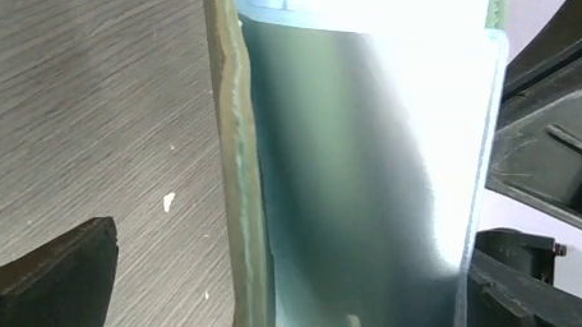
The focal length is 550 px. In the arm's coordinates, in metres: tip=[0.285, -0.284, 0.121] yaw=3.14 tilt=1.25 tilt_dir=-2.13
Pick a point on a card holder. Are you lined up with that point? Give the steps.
Card holder: pixel (358, 54)
Spot straight below the gripper: (16, 220)
Offset right in the image ≈ -0.048 m (measured parallel to the ground, though from here the point appears right of the landing spot)
Offset up in the image ≈ 0.030 m
Image right, in the arm's axes = (cos(yaw), sin(yaw)) = (cos(3.14), sin(3.14)) = (-1.000, 0.002)
Image up, in the arm's axes = (-sin(yaw), cos(yaw)) = (-0.002, -1.000)
Move = offset right · image right + offset up · image up = -0.048 · (-1.000, 0.002) + 0.030 · (-0.002, -1.000) = (0.048, -0.030) m
New position = tip + move = (0.285, -0.284) + (0.048, -0.030) = (0.333, -0.314) m
Length of the move = √(0.048² + (-0.030)²) = 0.057 m
Lined up (within 0.02 m)? 0.057 ≥ 0.02, so no
